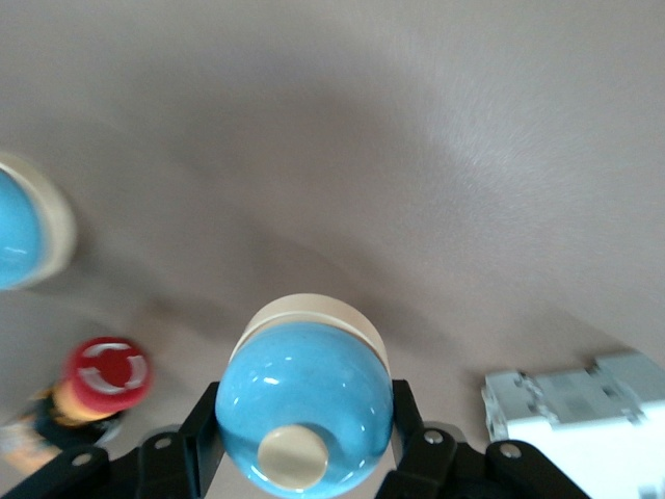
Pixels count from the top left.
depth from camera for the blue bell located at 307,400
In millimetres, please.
Around 112mm.

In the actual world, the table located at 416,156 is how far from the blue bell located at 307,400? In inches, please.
~4.2in

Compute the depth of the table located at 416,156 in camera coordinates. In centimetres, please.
About 16.6cm from the camera.

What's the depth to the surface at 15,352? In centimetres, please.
About 21.4cm.

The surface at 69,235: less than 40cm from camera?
yes

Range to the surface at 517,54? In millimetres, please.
Around 152mm.

